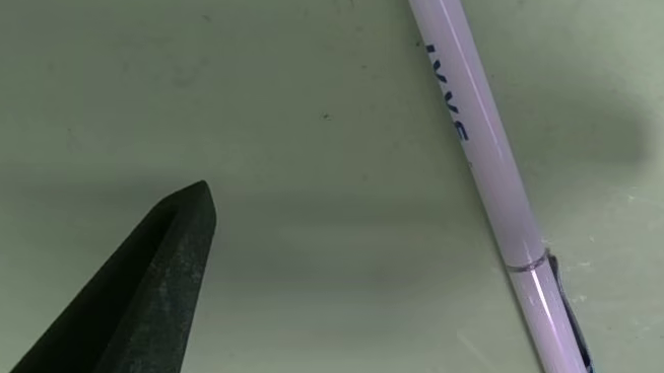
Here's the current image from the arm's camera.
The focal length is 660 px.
In camera coordinates, pixel x=385, y=117 has a depth of 135 mm.
In camera coordinates, pixel x=19, y=157 has a depth of 139 mm.
The distance between the lens and the slim white pen at x=480, y=149 is 134 mm.
